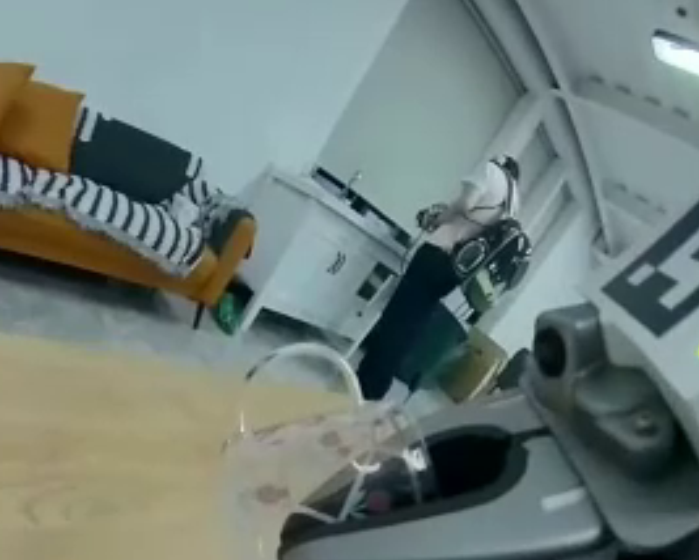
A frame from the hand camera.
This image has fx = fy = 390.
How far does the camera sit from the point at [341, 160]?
260 centimeters
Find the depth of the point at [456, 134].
311 centimeters
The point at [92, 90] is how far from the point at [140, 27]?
33 centimeters
